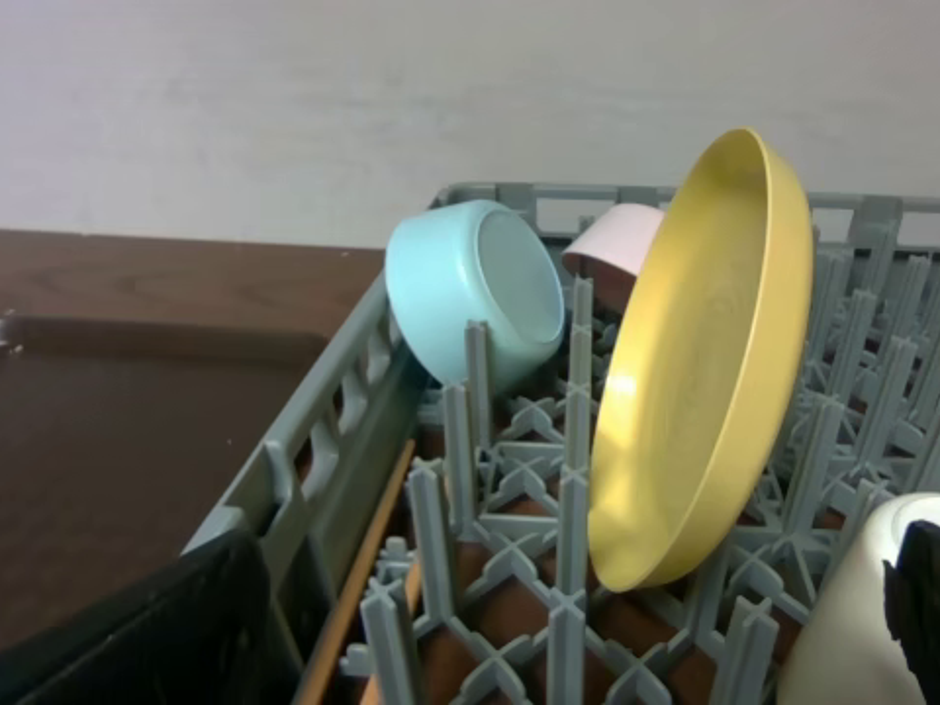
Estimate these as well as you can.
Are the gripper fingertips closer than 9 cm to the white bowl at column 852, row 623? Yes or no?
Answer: No
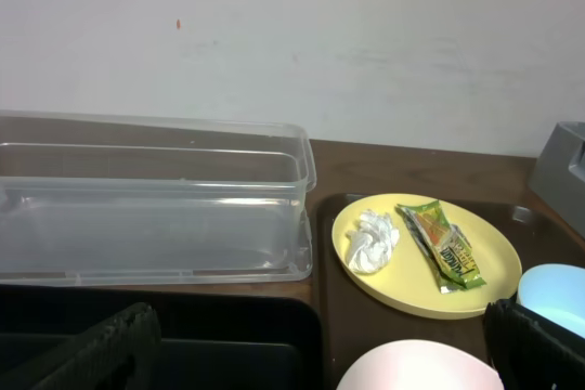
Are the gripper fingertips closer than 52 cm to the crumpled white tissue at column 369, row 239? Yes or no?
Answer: Yes
